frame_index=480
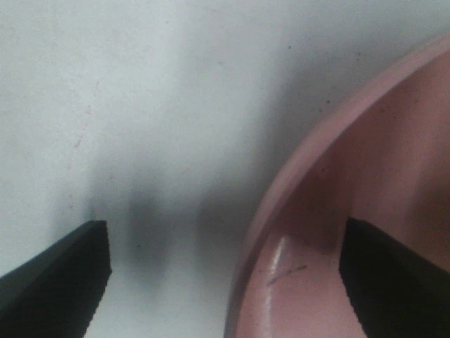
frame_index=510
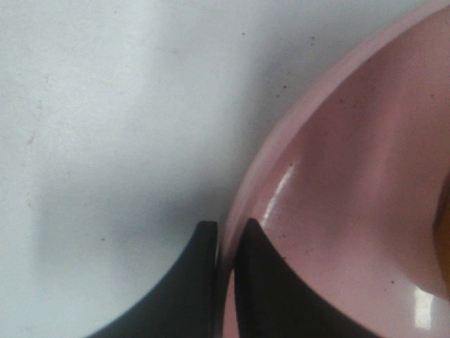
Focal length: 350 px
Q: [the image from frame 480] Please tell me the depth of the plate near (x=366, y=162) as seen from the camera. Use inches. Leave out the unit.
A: 4.5
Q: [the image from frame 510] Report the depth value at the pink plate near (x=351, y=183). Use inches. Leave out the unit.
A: 4.9
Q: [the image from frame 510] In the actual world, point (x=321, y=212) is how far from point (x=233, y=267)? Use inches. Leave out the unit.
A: 1.5
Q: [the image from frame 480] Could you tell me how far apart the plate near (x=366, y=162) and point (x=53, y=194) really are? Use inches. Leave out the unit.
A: 4.1
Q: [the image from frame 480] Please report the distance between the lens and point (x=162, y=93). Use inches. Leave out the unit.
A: 4.6
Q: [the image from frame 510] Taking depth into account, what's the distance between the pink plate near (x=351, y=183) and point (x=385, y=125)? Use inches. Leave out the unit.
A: 0.9
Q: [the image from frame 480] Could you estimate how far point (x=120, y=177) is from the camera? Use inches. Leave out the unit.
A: 4.8
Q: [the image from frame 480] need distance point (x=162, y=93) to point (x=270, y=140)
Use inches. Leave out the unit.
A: 1.6
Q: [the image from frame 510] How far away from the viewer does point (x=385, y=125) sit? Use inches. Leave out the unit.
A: 4.7
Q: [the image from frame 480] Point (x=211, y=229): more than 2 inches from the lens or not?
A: Yes
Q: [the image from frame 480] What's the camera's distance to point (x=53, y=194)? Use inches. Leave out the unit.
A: 4.7
